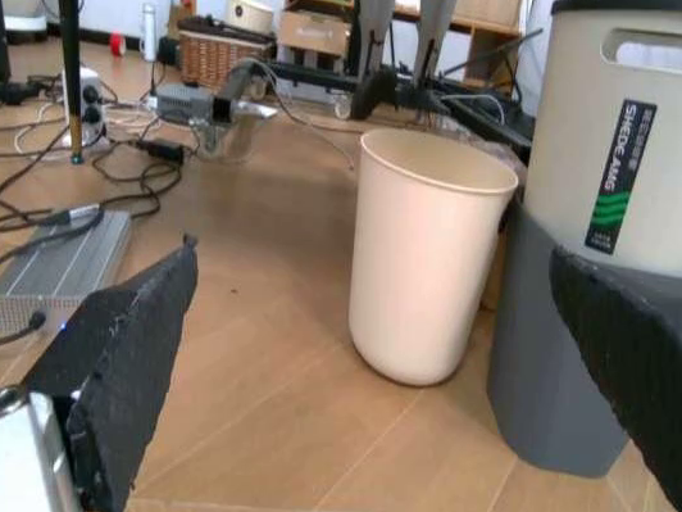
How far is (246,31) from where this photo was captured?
197.1 centimetres

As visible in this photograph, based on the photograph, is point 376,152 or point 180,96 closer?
point 376,152

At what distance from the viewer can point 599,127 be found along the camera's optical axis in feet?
1.41

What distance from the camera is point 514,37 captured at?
2331mm

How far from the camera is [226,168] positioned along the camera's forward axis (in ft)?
3.99

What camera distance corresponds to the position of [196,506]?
0.44m

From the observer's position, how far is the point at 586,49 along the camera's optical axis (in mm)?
430

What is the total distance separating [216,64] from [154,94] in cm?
46.3

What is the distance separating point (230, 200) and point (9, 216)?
1.494 ft

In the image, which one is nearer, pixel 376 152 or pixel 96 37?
pixel 376 152

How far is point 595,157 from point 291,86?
183.7 centimetres

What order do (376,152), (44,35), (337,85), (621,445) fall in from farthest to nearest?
(44,35), (337,85), (376,152), (621,445)

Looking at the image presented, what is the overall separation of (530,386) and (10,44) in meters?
2.61

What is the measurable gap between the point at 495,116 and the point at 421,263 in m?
1.64

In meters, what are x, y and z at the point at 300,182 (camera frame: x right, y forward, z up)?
(-0.119, 1.230, 0.165)

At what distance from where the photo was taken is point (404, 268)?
554 mm

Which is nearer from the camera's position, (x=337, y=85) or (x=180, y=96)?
(x=180, y=96)

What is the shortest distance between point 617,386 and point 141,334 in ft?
0.35

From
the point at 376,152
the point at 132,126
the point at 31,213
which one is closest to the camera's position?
the point at 376,152

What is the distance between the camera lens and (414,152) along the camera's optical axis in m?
0.69

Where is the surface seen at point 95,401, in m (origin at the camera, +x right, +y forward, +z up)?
(-0.042, 0.070, -0.019)

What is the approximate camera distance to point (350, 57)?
74.18 inches

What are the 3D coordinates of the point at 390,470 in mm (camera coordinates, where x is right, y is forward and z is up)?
(61, 516, -198)
